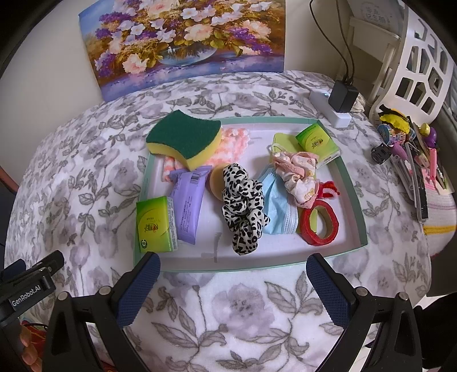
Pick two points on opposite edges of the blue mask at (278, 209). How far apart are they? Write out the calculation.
Actual size ≈ 7.4 cm
Edge pixels: (275, 172), (281, 233)
Apparent size = √((281 − 275)² + (233 − 172)²) = 61 px
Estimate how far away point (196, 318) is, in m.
0.169
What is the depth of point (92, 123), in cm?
36.4
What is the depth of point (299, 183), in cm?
18.1
